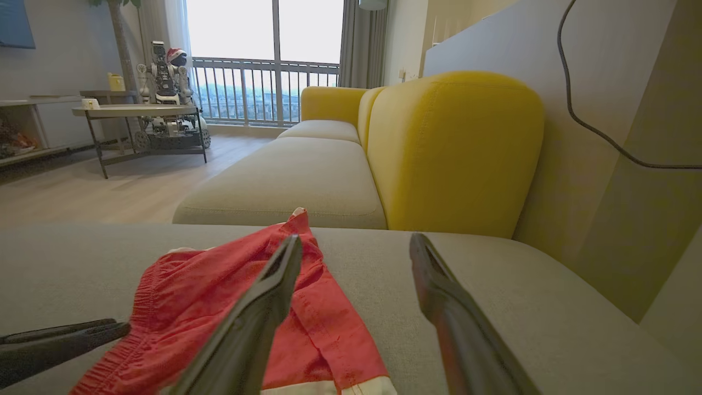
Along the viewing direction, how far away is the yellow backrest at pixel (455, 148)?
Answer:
0.540 m
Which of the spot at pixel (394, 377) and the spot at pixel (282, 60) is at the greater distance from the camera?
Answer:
the spot at pixel (282, 60)
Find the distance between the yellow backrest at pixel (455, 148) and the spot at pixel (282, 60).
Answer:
3.200 m
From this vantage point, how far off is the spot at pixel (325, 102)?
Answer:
2.458 m
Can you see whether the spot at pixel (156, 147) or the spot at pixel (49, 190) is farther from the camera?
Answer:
the spot at pixel (156, 147)
